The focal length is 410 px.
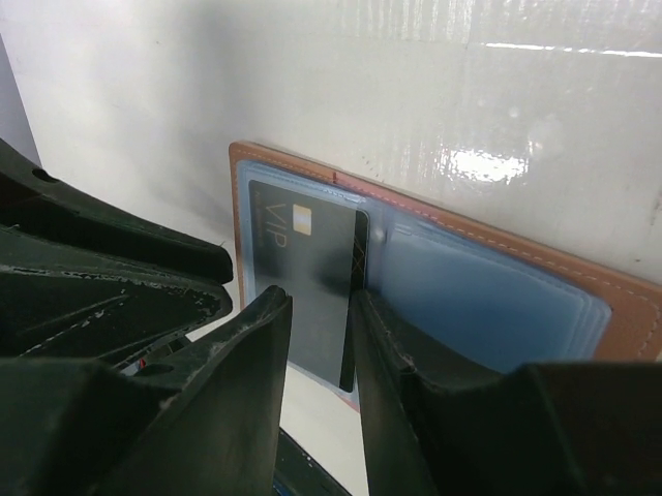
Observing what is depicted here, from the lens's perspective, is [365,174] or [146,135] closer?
[365,174]

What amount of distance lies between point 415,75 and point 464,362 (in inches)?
3.05

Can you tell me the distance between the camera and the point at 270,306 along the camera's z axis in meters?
0.117

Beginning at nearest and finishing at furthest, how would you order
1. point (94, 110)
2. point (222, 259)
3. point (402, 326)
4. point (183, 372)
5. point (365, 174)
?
point (183, 372) → point (402, 326) → point (365, 174) → point (222, 259) → point (94, 110)

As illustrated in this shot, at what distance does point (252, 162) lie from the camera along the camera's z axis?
6.67 inches

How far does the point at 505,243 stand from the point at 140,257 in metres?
0.132

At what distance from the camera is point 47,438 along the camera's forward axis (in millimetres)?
30

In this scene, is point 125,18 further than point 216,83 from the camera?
Yes

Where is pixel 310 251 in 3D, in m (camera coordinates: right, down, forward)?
(-0.007, 0.003, 0.160)

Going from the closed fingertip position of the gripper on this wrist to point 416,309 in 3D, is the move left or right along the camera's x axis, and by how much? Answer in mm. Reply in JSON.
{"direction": "right", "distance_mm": 31}

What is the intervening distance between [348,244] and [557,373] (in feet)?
0.370

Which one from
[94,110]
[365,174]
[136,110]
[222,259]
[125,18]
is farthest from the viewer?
[94,110]

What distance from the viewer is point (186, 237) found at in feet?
0.548

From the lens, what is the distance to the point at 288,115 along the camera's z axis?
0.503ft

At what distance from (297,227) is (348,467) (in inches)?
5.15

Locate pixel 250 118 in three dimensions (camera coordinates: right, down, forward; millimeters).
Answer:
(-32, -53, 170)

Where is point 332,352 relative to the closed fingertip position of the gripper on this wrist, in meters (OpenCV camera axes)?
(0.004, 0.027, 0.023)

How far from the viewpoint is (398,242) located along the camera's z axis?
0.425 feet

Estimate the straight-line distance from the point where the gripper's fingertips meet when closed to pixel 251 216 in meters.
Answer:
0.054

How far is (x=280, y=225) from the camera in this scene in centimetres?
16.8

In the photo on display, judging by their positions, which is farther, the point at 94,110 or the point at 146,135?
the point at 94,110

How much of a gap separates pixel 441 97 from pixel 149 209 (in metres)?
0.234

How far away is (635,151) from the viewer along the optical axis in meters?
0.083

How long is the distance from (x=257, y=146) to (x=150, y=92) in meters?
0.099

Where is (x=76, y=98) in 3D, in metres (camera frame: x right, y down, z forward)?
(-0.201, -0.117, 0.320)

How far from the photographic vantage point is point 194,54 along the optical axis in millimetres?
183

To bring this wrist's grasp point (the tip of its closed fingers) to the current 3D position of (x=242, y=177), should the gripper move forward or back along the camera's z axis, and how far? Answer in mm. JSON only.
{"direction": "forward", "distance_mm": 27}
